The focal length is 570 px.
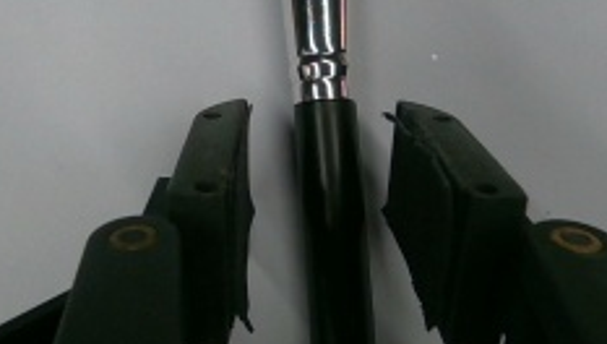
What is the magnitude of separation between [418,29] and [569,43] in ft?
0.10

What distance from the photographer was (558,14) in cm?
11.9

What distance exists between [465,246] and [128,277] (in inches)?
1.59

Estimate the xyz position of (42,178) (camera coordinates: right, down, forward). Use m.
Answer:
(-0.053, 0.001, 0.114)

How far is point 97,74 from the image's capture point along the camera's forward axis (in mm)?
115

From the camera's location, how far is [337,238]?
0.310 feet

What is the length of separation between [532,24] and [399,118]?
0.05 m

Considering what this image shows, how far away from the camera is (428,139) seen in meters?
0.08

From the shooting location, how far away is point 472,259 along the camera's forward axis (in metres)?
0.07

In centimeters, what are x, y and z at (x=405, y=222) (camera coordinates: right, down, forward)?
(1.6, 0.8, 8.9)

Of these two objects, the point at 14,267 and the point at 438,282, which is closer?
the point at 438,282

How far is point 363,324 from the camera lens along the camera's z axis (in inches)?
3.50

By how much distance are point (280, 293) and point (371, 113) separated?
40 mm

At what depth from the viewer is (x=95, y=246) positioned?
0.07 metres

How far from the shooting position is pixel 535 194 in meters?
0.12

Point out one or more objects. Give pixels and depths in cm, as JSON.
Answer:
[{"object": "handle", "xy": [334, 207], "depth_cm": 10.0}]

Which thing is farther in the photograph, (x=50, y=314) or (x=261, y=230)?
(x=261, y=230)
